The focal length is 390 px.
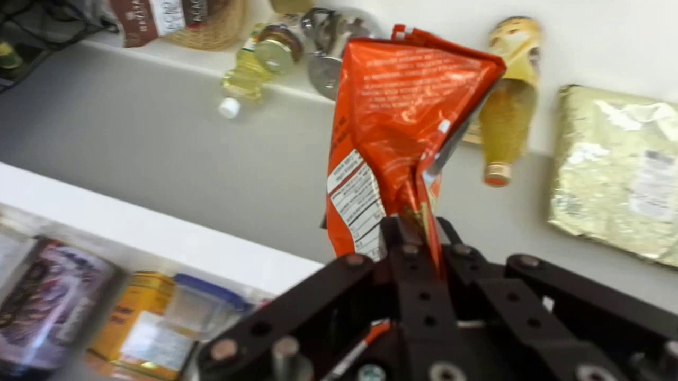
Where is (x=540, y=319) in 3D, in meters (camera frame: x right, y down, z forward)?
(0.046, 0.030, 0.090)

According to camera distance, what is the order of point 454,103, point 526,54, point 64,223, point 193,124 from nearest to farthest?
1. point 454,103
2. point 64,223
3. point 526,54
4. point 193,124

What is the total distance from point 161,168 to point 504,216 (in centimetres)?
58.2

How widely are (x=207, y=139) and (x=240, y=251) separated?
391mm

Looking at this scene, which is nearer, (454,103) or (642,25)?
(454,103)

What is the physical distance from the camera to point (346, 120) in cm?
17.0

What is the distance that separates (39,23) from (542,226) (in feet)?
3.375

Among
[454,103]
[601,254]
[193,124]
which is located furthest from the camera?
[193,124]

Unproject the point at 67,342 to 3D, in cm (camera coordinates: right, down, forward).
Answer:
(-33.9, 18.7, 48.3)

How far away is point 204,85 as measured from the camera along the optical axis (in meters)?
0.746

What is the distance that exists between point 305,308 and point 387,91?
0.333 ft

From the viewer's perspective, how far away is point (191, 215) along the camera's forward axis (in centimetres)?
63.6

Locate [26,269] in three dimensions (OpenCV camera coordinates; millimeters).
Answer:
(-376, 93, 467)

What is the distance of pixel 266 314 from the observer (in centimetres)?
9.6

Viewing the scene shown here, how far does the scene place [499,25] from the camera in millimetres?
581

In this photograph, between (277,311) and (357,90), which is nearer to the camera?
(277,311)

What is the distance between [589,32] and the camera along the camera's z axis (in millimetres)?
561

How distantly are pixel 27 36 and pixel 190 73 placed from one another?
1.109 ft

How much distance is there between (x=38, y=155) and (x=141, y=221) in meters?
0.458

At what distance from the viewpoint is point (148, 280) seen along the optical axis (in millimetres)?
446

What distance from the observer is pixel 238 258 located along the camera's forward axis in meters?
0.365

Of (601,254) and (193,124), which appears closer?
(601,254)

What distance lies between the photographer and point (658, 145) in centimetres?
59.1
